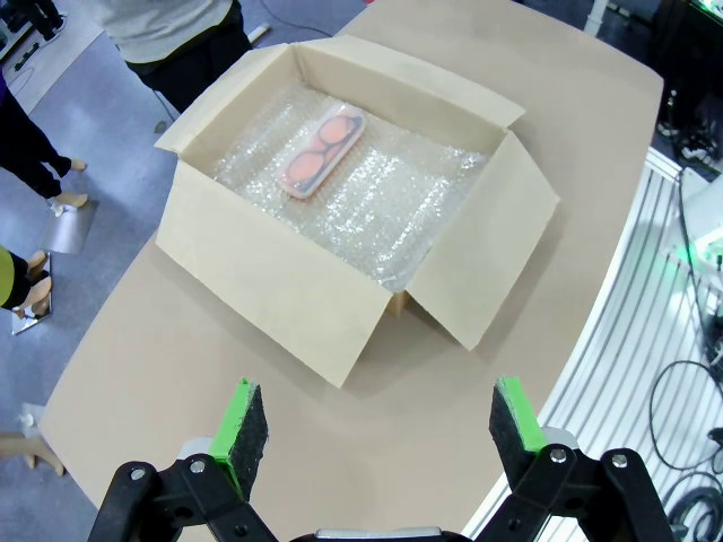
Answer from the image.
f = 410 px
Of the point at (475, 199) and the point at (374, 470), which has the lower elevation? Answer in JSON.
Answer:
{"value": "point at (374, 470)"}
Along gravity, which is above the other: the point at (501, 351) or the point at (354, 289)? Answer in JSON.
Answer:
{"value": "point at (354, 289)"}
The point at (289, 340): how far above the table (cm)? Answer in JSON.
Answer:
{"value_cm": 4.7}
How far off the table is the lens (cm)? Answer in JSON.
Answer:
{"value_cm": 49.6}
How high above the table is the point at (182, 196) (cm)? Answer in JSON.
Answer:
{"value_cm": 8.0}
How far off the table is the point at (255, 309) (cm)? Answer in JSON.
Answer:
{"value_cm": 4.9}
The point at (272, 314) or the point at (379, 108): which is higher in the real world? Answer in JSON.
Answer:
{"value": "point at (272, 314)"}
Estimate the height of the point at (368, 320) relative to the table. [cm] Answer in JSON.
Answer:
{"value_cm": 8.7}
